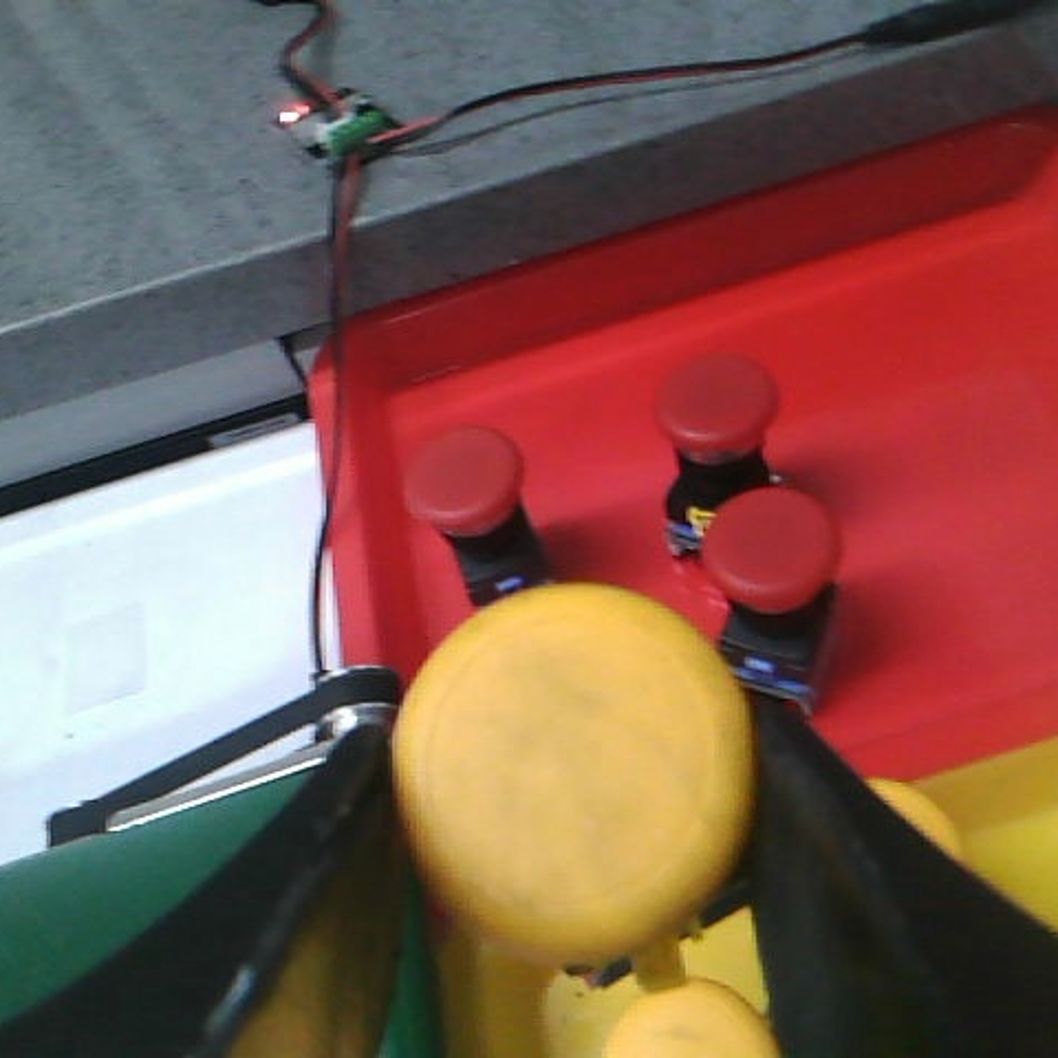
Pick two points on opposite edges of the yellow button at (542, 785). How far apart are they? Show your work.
Physical size ≈ 3.5 cm
Edge pixels: (409, 833), (751, 711)
Apparent size = √((751 - 409)² + (833 - 711)²) = 363 px
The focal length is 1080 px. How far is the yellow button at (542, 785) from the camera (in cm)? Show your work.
Depth = focal length · physical size / apparent size = 1080 · 3.5 / 363 = 10.4 cm
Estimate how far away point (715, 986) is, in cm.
6.8
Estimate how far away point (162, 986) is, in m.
0.07
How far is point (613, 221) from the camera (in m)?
0.41
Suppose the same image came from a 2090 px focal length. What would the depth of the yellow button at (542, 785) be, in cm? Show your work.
Depth = focal length · physical size / apparent size = 2090 · 3.5 / 363 = 20.2 cm
